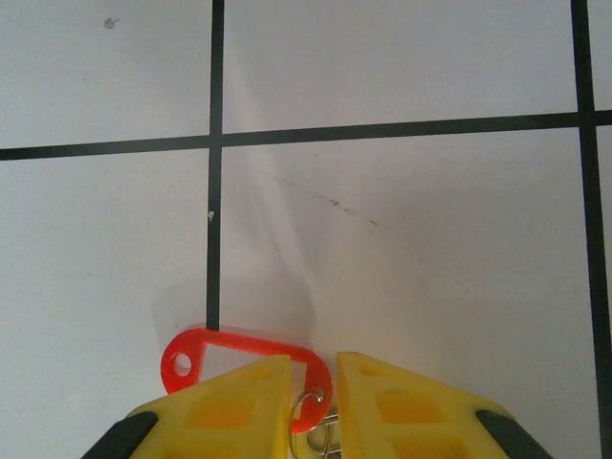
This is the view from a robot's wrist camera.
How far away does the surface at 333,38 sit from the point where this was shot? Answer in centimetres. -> Roughly 10.8 cm.
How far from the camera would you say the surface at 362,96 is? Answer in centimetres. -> Roughly 10.5 cm.
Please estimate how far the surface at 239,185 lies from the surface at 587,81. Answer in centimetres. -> Roughly 9.6 cm.
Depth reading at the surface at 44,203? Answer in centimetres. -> Roughly 11.9 cm.
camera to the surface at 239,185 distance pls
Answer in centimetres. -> Roughly 10.9 cm.
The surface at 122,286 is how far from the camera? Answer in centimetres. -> Roughly 11.2 cm.
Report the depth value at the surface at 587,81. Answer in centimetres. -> Roughly 9.7 cm.
